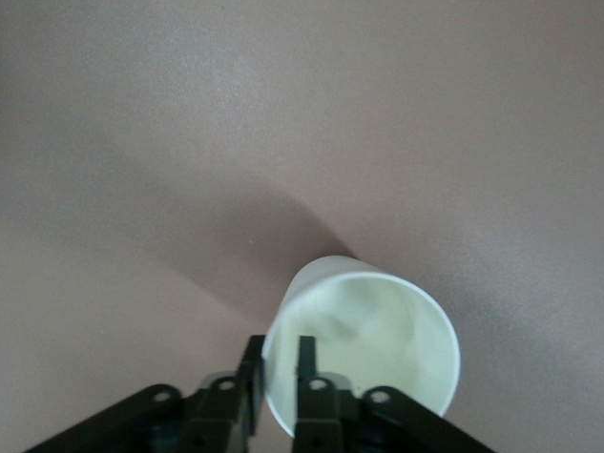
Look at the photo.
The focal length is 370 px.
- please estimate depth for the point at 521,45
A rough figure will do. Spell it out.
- Twenty centimetres
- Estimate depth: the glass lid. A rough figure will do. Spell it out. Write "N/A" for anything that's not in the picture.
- N/A
